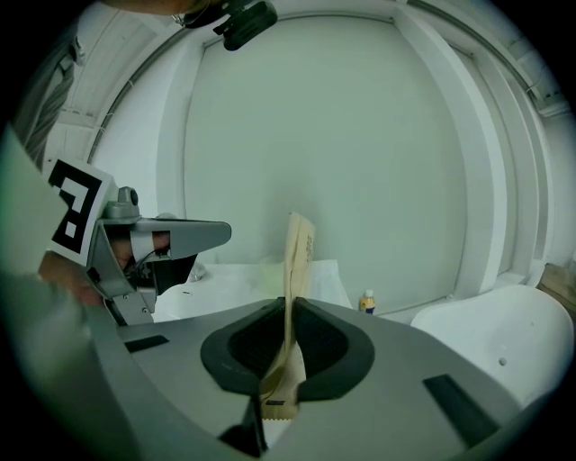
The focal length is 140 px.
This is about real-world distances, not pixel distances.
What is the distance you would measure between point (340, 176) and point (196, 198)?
679mm

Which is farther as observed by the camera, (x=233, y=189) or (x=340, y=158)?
(x=233, y=189)

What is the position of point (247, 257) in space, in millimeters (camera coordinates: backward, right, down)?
(-600, -189, 121)

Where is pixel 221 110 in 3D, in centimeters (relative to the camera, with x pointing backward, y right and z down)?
(-51.1, -34.0, -60.8)

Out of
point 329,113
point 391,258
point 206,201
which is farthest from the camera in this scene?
point 206,201

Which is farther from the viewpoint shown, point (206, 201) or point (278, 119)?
point (206, 201)

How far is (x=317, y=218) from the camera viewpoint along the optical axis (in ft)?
1.750

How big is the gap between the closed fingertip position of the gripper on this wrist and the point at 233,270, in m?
0.425

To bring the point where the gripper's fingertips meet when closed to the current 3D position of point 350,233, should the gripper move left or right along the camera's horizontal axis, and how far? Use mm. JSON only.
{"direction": "right", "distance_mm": 256}

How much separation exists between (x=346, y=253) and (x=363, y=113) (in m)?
0.605

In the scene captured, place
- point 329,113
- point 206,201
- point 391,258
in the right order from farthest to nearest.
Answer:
point 206,201 → point 391,258 → point 329,113

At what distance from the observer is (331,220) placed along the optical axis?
52.7cm

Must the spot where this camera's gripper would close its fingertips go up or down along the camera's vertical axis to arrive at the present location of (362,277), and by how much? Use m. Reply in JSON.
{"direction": "down", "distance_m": 0.158}

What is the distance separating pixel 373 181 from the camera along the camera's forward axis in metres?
0.474

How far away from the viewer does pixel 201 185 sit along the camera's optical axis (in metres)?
0.587

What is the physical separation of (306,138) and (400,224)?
20.91 inches

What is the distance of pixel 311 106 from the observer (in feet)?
1.490

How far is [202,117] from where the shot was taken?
53.2cm

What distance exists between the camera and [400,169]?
0.445m

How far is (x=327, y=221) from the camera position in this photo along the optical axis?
530mm

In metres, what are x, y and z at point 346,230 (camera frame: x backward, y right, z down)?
(-0.526, 0.230, 0.002)

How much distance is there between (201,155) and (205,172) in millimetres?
103

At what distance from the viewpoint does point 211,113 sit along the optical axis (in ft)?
1.709

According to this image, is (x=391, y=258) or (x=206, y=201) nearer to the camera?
(x=391, y=258)

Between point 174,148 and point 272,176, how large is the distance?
58.1cm

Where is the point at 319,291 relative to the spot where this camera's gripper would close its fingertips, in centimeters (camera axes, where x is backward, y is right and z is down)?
(-24.8, 9.2, 11.6)

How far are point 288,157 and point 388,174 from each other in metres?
0.415
